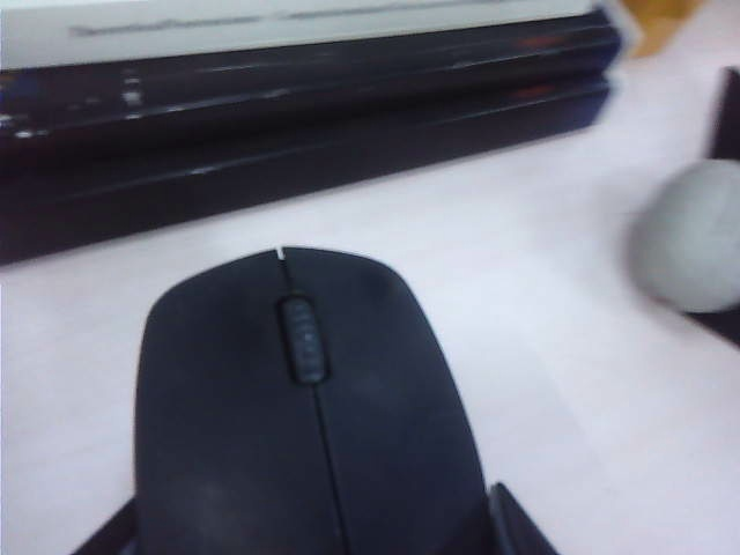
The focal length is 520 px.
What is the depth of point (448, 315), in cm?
22.0
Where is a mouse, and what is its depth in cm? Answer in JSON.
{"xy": [302, 427], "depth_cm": 8.8}
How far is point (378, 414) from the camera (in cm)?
9.3
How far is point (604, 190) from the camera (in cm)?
27.8
